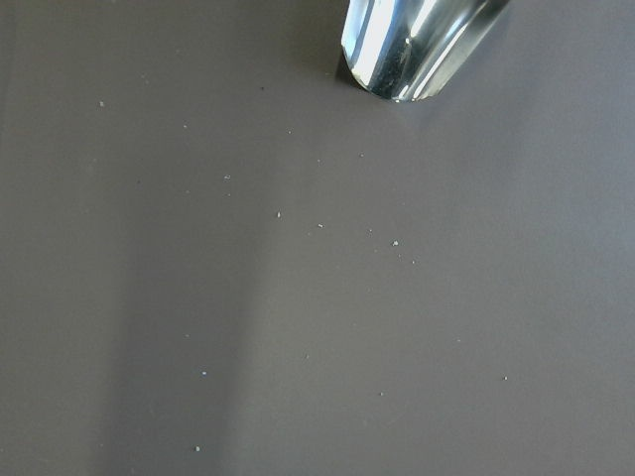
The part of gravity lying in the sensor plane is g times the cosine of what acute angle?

about 85°

